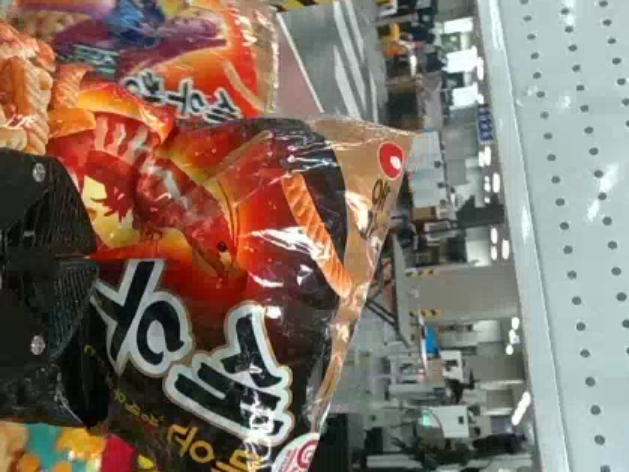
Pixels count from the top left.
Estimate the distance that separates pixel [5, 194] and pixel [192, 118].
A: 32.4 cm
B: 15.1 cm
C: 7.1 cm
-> A
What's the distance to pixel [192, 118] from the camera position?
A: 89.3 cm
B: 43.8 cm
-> B
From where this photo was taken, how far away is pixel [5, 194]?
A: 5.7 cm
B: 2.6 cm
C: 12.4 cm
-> C
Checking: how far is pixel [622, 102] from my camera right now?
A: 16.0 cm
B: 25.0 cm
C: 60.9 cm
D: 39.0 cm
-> D
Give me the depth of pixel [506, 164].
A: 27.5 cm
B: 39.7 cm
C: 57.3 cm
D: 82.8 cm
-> B
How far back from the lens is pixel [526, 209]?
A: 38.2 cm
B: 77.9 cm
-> A
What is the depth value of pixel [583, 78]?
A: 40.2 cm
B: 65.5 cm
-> A
